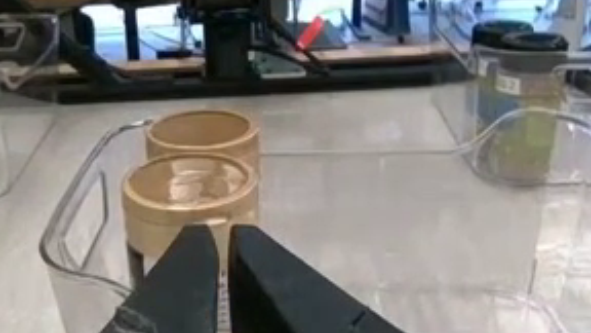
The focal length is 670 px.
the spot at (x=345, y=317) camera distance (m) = 0.08
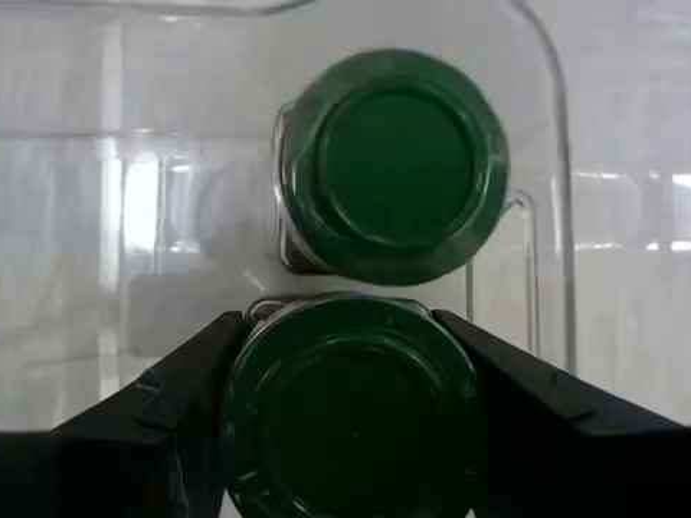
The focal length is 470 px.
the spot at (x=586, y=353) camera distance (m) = 0.23
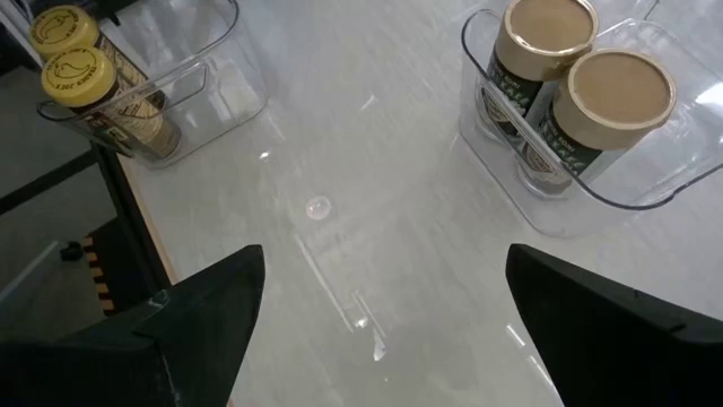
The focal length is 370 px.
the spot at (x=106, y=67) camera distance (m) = 0.27
